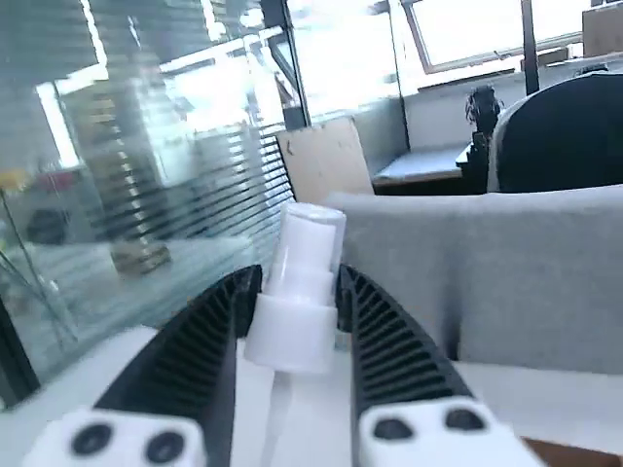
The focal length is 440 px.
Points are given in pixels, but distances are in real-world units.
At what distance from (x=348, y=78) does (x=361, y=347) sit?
1.67 m

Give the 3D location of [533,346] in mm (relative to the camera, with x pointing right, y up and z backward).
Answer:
(213, -113, -442)

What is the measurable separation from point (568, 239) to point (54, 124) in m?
0.77

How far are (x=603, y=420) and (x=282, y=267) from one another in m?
0.43

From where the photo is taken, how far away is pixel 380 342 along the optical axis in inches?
4.09

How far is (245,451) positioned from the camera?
1.549ft

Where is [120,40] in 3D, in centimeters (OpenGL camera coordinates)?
(-38.3, 36.9, -83.9)

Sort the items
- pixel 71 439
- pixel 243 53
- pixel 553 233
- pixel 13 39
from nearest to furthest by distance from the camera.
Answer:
pixel 71 439 < pixel 553 233 < pixel 13 39 < pixel 243 53

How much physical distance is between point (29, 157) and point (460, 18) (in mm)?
1763

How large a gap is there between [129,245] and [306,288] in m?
0.81

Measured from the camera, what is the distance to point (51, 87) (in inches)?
28.58

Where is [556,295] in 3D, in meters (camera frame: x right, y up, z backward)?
(0.222, -0.058, -0.418)

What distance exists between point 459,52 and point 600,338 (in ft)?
5.81

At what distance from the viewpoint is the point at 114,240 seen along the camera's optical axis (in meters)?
0.82

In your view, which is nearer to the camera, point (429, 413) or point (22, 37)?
point (429, 413)

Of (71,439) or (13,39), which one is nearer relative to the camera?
(71,439)

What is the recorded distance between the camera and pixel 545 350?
440mm

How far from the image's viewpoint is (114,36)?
0.83 meters

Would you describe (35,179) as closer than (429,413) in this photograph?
No

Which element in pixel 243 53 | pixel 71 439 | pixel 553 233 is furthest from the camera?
pixel 243 53

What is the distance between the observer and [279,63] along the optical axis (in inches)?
50.76

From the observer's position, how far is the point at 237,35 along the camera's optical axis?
3.706ft

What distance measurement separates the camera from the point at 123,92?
84.3 cm
